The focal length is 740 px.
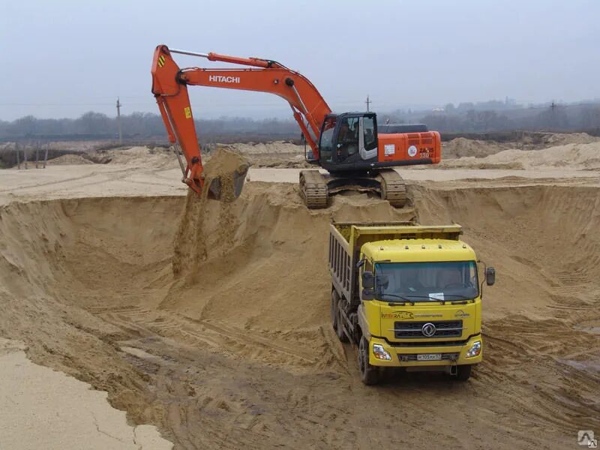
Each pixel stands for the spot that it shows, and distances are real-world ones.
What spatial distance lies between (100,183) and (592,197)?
60.6 feet

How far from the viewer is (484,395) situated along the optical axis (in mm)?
12062

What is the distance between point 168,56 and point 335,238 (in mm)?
6317

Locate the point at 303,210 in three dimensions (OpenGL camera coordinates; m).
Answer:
(0.09, 0.39, -19.70)

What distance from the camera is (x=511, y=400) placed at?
1192cm

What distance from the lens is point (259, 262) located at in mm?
19281

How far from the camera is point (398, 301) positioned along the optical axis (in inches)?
459

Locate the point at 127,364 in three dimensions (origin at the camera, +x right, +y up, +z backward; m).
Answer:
(-3.20, -2.59, -13.85)

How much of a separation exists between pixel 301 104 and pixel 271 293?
18.0 feet

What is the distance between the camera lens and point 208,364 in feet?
47.3

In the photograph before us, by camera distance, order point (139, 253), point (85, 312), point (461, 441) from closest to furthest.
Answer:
point (461, 441), point (85, 312), point (139, 253)

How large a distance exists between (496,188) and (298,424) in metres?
15.5

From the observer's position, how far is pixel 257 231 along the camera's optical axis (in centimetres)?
2038

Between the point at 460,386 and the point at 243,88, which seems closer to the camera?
the point at 460,386

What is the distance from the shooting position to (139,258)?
22797 millimetres

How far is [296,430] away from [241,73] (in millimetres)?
10690

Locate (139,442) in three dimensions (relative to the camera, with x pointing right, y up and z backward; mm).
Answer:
(-1936, -2625, -9008)

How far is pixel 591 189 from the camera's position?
24344mm

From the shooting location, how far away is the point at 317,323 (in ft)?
54.1

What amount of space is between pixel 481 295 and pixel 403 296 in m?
1.31

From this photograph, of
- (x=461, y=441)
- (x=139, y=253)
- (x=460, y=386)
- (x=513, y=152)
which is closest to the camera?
(x=461, y=441)

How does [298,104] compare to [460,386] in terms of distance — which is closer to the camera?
[460,386]
